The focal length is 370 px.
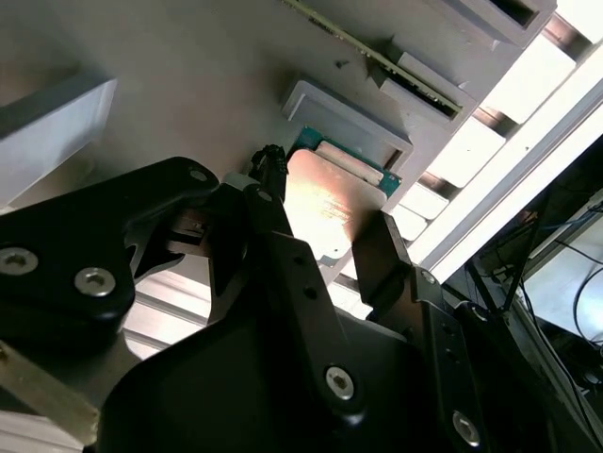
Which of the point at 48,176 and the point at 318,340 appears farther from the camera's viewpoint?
the point at 48,176

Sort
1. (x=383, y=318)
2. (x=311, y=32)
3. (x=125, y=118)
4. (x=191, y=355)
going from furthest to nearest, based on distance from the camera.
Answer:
(x=125, y=118), (x=311, y=32), (x=383, y=318), (x=191, y=355)

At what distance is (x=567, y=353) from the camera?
5.017 feet

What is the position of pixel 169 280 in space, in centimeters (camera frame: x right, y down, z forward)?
(-8.2, 3.6, 23.4)

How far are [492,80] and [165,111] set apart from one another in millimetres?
142

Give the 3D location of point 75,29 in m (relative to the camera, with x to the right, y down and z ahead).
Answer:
(-0.090, -0.078, 0.148)

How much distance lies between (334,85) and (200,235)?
0.090 meters

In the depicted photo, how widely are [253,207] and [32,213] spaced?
0.172 feet

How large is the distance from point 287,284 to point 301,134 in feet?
0.244

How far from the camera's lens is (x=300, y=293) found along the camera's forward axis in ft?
0.263

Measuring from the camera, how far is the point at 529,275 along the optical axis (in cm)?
115.4

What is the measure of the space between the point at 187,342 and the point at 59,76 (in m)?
0.148

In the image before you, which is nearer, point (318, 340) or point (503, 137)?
point (318, 340)

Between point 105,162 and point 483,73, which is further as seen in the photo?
point 105,162

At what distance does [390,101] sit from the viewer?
0.161 metres

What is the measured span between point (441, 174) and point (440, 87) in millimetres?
62

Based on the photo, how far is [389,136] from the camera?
0.159 metres

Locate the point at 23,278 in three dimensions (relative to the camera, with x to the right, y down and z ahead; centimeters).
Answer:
(-4.6, 0.9, 6.1)

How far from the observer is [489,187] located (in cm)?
19.2

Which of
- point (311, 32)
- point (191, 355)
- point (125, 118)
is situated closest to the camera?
point (191, 355)

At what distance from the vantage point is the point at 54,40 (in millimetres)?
150

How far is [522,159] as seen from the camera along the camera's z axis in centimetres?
18.4

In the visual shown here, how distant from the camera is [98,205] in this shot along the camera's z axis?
0.083 metres
